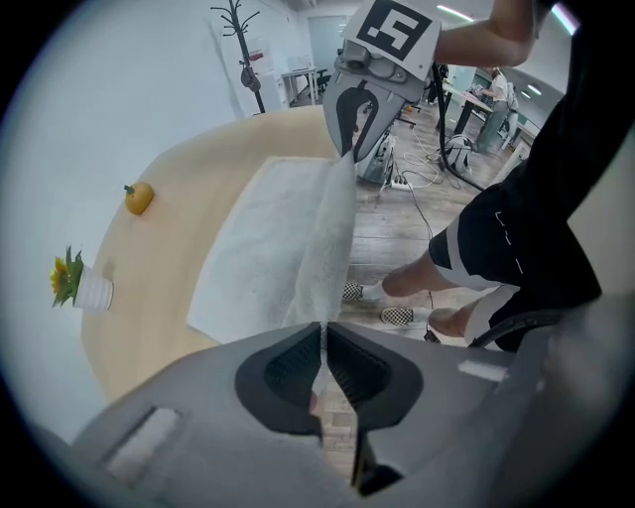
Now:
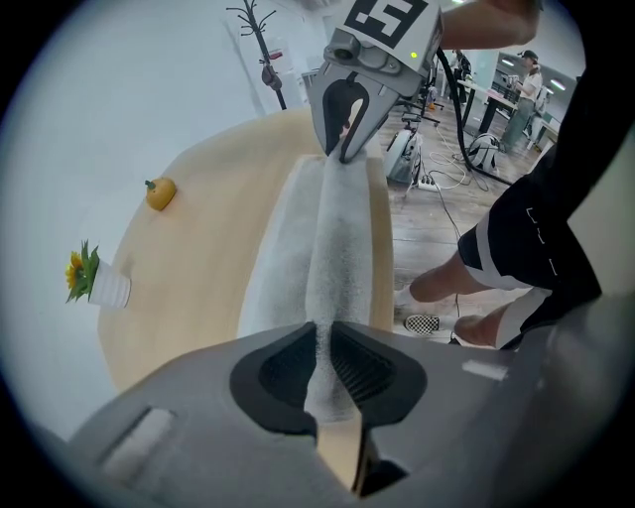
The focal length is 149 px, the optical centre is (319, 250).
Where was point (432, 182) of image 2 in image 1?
[404, 181]
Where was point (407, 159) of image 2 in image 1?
[380, 160]
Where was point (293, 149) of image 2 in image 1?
[260, 155]
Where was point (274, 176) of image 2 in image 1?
[241, 181]
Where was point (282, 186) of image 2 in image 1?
[247, 190]
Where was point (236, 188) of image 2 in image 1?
[208, 192]
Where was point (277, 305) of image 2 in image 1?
[238, 290]
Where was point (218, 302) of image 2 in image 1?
[192, 292]
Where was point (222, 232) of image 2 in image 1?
[196, 233]
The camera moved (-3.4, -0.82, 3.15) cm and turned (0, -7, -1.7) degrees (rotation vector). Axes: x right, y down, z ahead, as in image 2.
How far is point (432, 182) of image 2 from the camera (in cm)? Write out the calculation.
In image 1: (404, 181)
Lens distortion: too large to triangulate
Depth ≈ 93.6 cm
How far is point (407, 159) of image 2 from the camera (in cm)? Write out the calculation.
In image 1: (380, 160)
Lens distortion: too large to triangulate
Depth ≈ 84.4 cm
